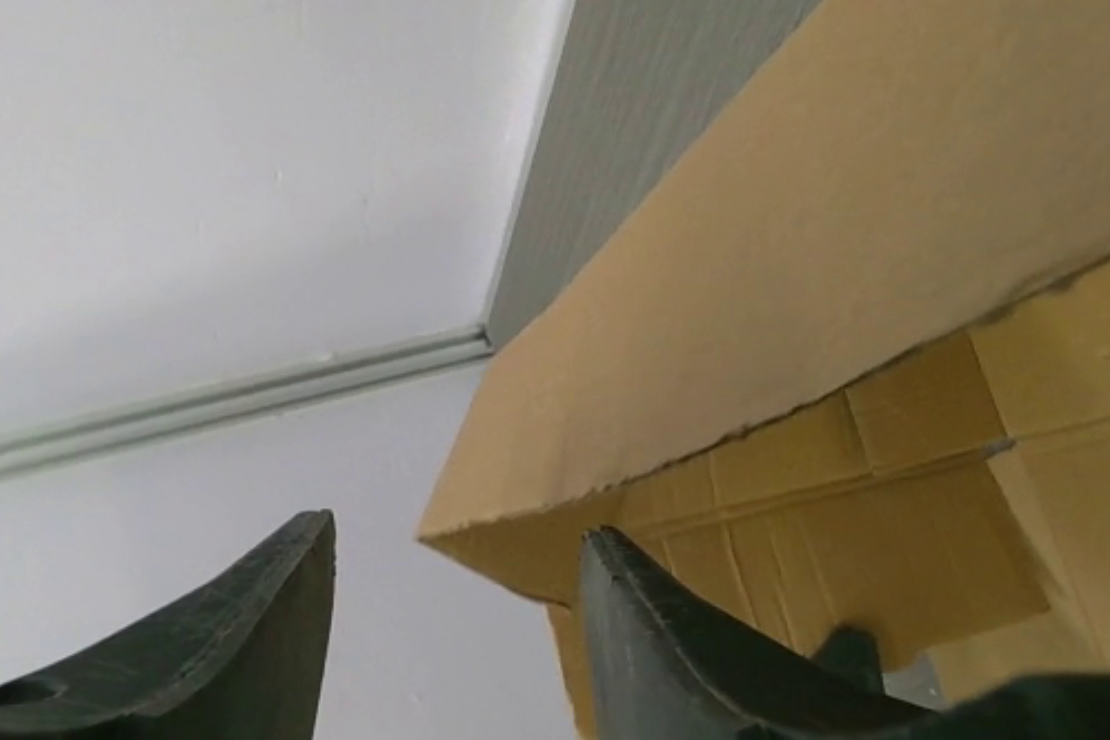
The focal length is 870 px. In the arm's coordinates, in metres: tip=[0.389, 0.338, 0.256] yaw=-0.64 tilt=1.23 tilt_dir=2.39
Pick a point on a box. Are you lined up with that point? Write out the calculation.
Box: pixel (904, 503)
Spot straight below the gripper: right of the image
Gap right in the image ~ -0.044 m
Gap up in the image ~ -0.099 m
Image right, in the arm's axes = (cos(yaw), sin(yaw)) = (cos(-0.64), sin(-0.64)) = (0.802, -0.597)
Image up, in the arm's axes = (-sin(yaw), cos(yaw)) = (0.597, 0.802)
Move = gap right * image right + gap up * image up = -0.044 * (0.802, -0.597) + (-0.099) * (0.597, 0.802) = (-0.094, -0.053) m
New position = tip + move = (0.389, 0.338) + (-0.094, -0.053) = (0.295, 0.285) m
Length of the move = sqrt((-0.094)**2 + (-0.053)**2) = 0.108 m
Lined up (within 0.02 m)? 0.108 >= 0.02, so no
